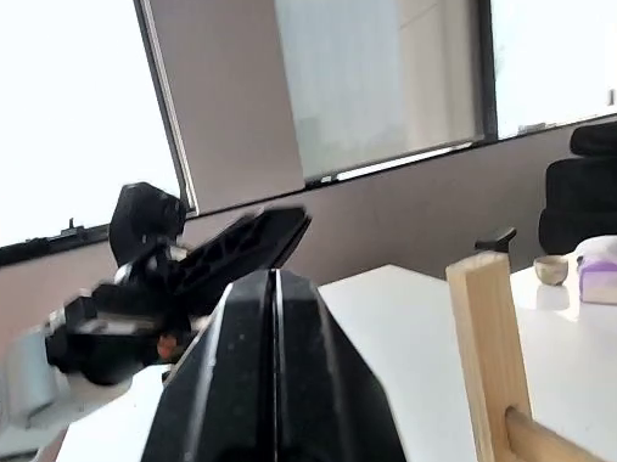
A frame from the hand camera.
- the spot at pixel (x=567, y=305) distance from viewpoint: 62.6 cm
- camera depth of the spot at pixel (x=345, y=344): 6.7 cm
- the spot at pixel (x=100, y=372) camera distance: 20.4 cm
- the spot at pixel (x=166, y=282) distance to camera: 20.4 cm
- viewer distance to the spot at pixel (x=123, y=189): 22.3 cm
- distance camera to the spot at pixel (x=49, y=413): 19.6 cm
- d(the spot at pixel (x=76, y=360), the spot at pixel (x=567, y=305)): 70.3 cm
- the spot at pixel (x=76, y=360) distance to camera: 20.0 cm
